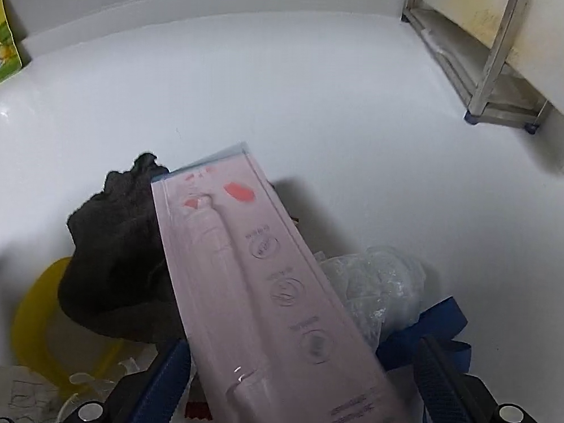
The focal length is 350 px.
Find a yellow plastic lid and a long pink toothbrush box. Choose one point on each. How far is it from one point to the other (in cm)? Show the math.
Yellow plastic lid: pixel (34, 326), depth ≈ 15.9 cm
Long pink toothbrush box: pixel (277, 326), depth ≈ 11.6 cm
Offset in the image plane ≈ 15.1 cm
Depth offset = 15.9 - 11.6 = 4.3 cm
Straight-line distance = sqrt(offset in the image plane^2 + depth offset^2) = sqrt(15.1^2 + 4.3^2) = 15.7 cm
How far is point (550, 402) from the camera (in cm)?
15.1
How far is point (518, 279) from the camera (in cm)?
18.8
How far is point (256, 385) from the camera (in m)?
0.105
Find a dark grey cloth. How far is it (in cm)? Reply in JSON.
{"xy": [113, 258], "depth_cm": 13.5}
